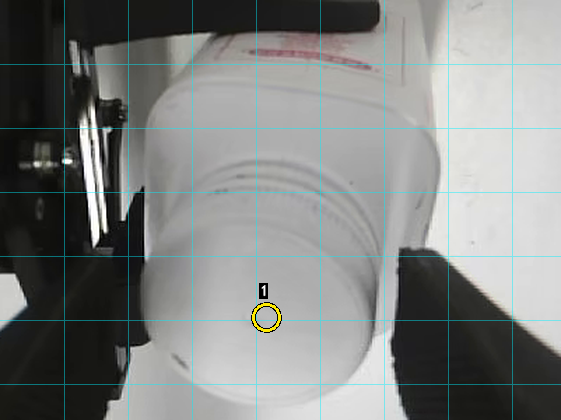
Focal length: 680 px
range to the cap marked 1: 11.5 centimetres
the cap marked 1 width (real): 4.0 centimetres
